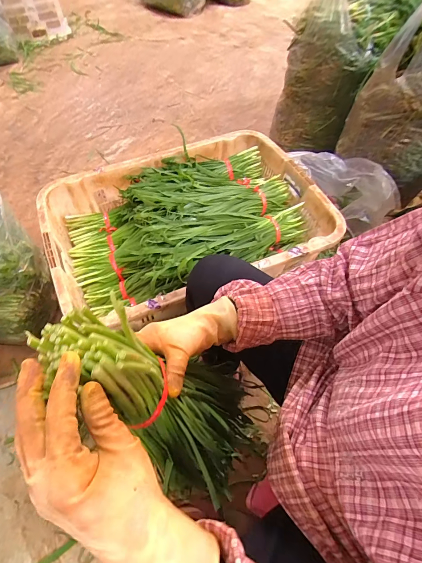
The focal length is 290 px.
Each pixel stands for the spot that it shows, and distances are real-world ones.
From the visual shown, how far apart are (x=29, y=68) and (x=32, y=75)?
107 millimetres

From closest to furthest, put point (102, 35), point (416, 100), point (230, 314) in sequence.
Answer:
point (230, 314) < point (416, 100) < point (102, 35)

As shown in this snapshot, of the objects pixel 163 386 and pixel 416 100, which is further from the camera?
pixel 416 100

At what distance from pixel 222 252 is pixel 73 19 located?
8.315ft

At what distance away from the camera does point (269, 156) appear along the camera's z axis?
878 millimetres

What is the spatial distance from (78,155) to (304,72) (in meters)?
1.013

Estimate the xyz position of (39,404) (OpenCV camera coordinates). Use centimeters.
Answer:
(-13.1, 9.4, 20.3)

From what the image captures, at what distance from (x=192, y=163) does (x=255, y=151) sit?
195 millimetres

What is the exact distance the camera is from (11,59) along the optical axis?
1.776 metres

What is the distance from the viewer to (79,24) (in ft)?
6.807

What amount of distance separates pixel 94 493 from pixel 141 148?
4.806 feet

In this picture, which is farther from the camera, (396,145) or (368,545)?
(396,145)

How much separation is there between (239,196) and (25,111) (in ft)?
4.828

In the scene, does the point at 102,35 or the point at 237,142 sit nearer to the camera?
the point at 237,142

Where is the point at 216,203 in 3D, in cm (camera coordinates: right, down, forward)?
(0.9, -19.4, 74.6)

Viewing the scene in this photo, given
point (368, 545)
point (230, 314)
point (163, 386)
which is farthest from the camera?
point (230, 314)

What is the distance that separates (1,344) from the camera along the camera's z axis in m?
0.827

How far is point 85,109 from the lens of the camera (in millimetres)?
1541

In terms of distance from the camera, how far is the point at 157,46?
1.921 meters

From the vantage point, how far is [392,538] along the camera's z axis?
212 mm

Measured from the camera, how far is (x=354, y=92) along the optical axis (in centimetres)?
113.0

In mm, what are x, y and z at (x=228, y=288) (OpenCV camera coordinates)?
(25, 13, 439)

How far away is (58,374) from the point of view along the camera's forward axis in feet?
0.667
